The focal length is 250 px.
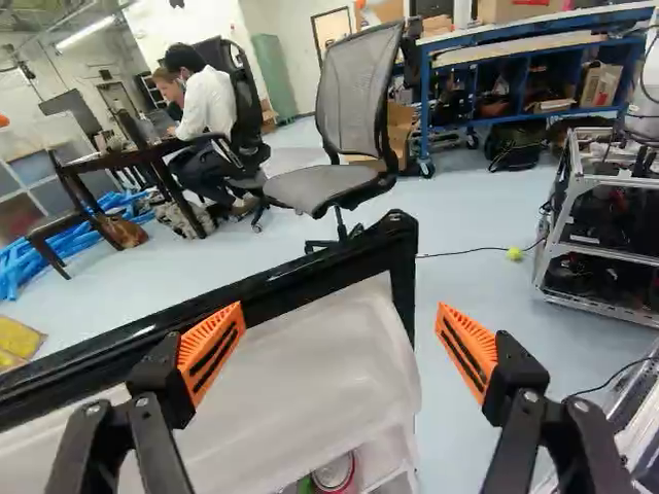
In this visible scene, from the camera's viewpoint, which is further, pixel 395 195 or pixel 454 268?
pixel 395 195

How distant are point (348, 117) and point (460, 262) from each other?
3.054 feet

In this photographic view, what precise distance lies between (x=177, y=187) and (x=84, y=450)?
2235 mm

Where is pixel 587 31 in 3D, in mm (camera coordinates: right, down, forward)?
(1685, -1527, 1562)

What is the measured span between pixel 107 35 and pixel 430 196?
7930 mm

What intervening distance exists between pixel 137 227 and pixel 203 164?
1069mm

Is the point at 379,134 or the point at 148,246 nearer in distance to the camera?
the point at 379,134

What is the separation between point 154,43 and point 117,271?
20.234 ft

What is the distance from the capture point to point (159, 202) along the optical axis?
293.6cm

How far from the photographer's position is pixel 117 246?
88.96 inches

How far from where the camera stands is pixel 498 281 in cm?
117.5

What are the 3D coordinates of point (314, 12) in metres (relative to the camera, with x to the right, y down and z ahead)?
(-0.539, -5.263, 5.230)

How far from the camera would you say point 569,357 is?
0.844 metres

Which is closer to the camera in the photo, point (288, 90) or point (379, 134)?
point (379, 134)

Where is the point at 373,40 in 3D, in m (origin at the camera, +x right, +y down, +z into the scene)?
(0.133, -0.846, 0.955)

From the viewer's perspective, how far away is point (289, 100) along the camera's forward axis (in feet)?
20.358

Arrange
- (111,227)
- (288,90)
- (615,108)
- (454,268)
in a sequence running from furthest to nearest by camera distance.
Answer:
(288,90) → (111,227) → (615,108) → (454,268)

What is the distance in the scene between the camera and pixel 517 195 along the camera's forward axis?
5.753ft

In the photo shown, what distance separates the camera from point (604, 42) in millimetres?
1527

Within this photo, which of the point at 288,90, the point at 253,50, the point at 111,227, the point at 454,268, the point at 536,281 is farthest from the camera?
the point at 288,90

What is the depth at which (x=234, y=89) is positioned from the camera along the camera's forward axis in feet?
5.334

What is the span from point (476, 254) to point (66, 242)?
3.511 meters

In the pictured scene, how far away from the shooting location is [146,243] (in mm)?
2294
